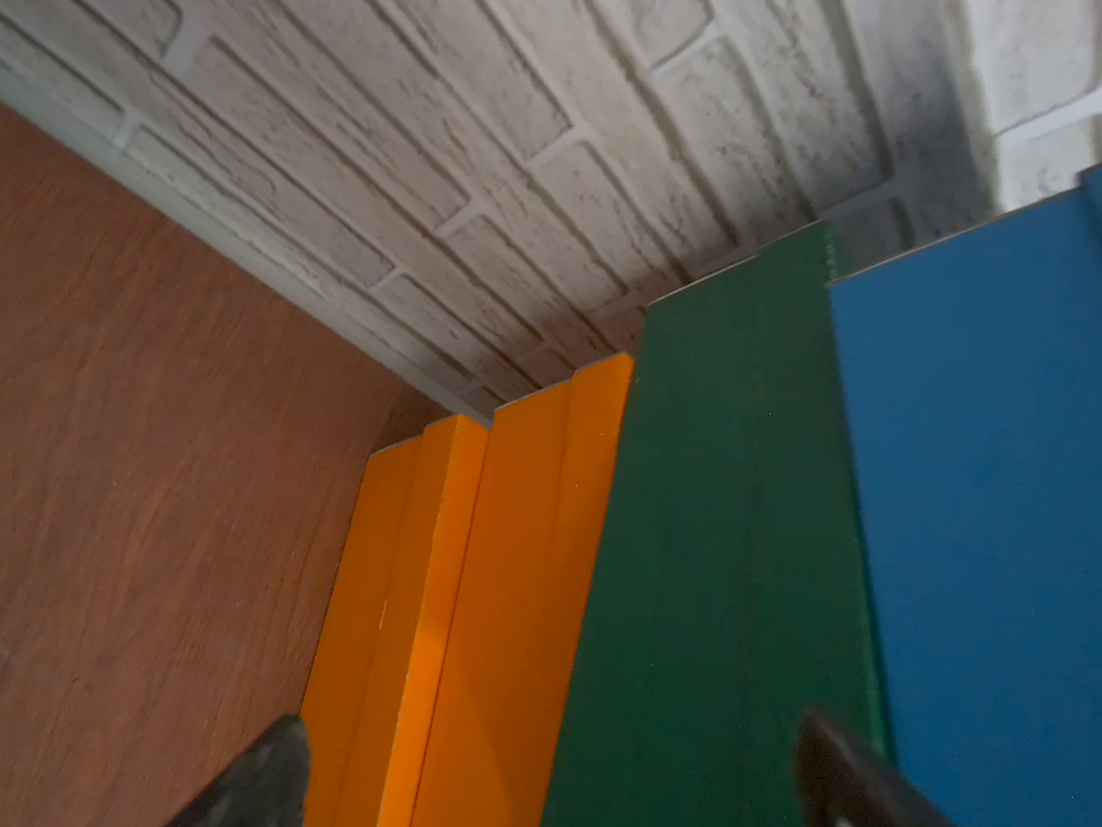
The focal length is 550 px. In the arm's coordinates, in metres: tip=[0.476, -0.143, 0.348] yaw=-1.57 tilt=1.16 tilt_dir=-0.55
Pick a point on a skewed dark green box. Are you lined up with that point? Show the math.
Skewed dark green box: pixel (728, 613)
Spot straight below the gripper: (75, 695)
Offset right in the image ≈ 0.126 m
Offset up in the image ≈ 0.027 m
Image right, in the arm's axes = (cos(yaw), sin(yaw)) = (cos(-1.57), sin(-1.57)) = (0.001, -1.000)
Image up, in the arm's axes = (-sin(yaw), cos(yaw)) = (1.000, 0.001)
Move = offset right · image right + offset up · image up = 0.126 · (0.001, -1.000) + 0.027 · (1.000, 0.001) = (0.027, -0.126) m
New position = tip + move = (0.476, -0.143) + (0.027, -0.126) = (0.503, -0.269) m
Length of the move = √(0.027² + (-0.126)²) = 0.129 m
Lined up (within 0.02 m)? 0.129 ≥ 0.02, so no
